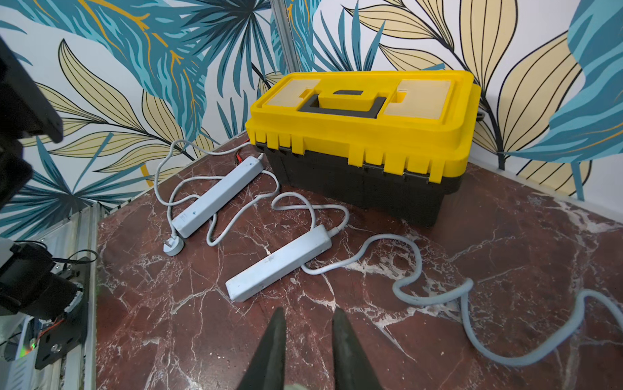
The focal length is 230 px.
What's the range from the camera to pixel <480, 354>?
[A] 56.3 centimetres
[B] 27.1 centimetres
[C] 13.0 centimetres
B
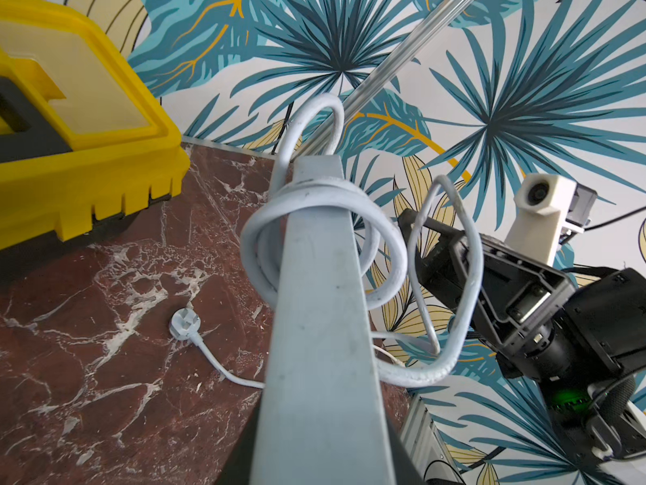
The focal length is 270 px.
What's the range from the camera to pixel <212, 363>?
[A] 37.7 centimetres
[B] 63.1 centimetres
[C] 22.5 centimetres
A
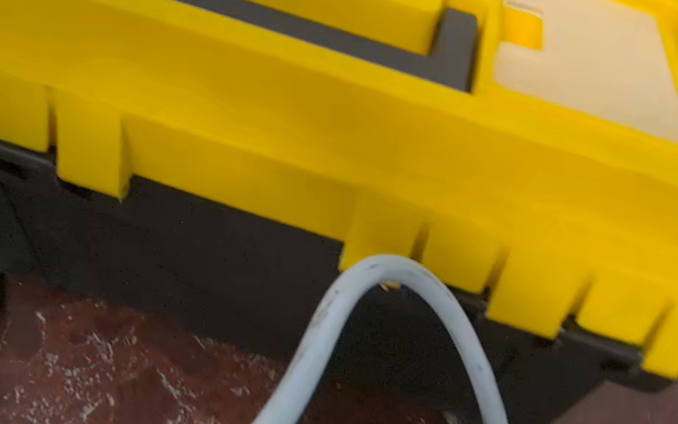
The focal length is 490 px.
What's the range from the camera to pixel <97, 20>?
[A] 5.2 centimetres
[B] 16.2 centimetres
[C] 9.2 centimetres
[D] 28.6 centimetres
B
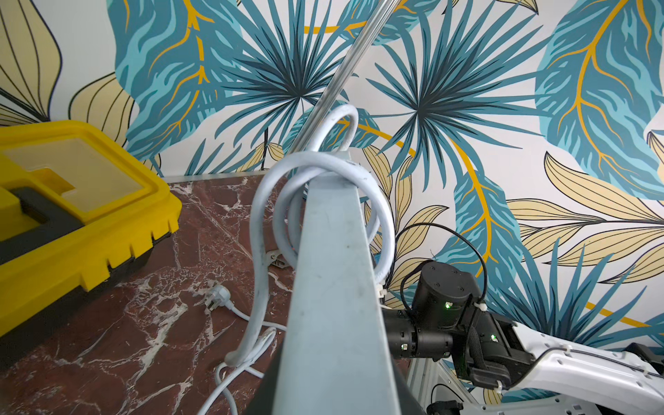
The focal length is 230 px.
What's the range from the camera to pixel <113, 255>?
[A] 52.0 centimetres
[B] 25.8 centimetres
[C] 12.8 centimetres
B
